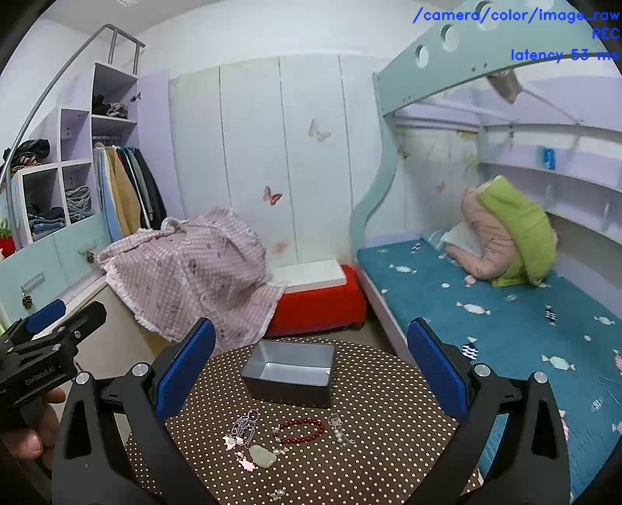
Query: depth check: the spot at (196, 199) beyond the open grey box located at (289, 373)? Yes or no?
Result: yes
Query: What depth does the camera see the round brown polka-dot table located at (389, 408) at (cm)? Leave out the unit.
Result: 31.1
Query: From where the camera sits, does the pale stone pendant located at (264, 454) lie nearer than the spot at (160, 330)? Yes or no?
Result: yes
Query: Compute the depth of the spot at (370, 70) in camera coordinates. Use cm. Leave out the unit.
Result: 124.5
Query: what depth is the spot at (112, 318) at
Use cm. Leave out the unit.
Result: 77.7
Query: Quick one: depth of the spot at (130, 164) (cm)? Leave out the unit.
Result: 103.6
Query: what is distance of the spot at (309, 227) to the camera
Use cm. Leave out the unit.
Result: 160.3
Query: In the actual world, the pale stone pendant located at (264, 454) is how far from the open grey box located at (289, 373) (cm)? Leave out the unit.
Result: 17.8
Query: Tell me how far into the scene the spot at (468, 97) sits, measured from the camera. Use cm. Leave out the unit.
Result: 128.4
